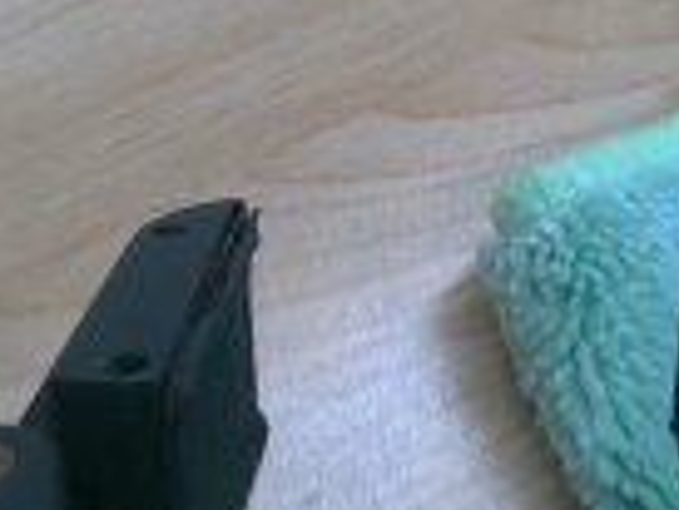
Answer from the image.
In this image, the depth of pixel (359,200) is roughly 15.3 cm.
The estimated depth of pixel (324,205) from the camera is 15.2 cm.
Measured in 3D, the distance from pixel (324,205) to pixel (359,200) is 0.5 cm.
